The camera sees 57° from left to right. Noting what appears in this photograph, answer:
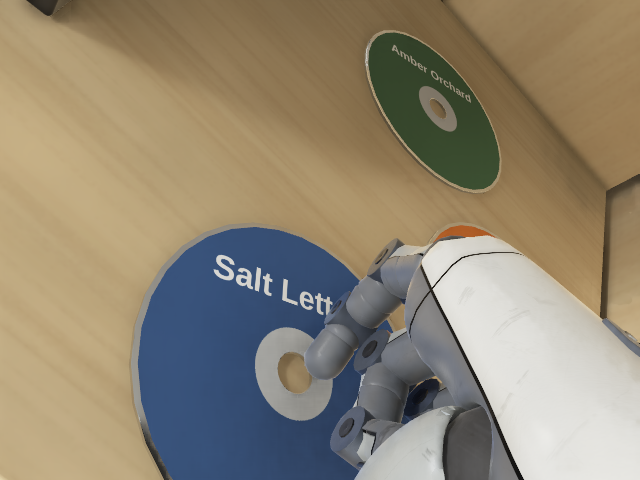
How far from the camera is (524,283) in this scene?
0.375ft

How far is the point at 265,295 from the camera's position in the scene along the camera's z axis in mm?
216

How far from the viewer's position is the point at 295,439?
19.7 centimetres

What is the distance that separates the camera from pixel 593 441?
75 mm

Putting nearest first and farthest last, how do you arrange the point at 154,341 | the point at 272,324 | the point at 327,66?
the point at 154,341, the point at 272,324, the point at 327,66

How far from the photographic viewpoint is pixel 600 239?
43.9cm

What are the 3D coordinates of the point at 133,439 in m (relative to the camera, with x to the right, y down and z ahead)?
(-0.053, 0.057, 0.166)

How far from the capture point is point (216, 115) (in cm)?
24.4

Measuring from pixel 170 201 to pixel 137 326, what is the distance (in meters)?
0.05

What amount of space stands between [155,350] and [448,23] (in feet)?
1.18

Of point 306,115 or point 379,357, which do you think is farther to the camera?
point 306,115

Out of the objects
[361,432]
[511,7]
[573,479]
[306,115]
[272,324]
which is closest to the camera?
[573,479]

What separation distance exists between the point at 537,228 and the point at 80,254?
0.29 metres

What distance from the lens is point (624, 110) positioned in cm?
45.0

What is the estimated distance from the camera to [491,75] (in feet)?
1.47

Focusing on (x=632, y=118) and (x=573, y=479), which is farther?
(x=632, y=118)

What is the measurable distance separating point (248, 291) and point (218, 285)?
0.01 metres

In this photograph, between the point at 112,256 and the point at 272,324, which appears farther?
the point at 272,324

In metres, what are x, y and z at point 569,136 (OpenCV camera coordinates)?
(0.204, -0.084, 0.478)

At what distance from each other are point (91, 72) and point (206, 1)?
0.275ft

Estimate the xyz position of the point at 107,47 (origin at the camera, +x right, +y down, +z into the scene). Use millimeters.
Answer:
(-81, -74, 224)

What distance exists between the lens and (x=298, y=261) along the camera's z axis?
0.768 ft

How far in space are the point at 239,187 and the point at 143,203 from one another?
0.143 feet
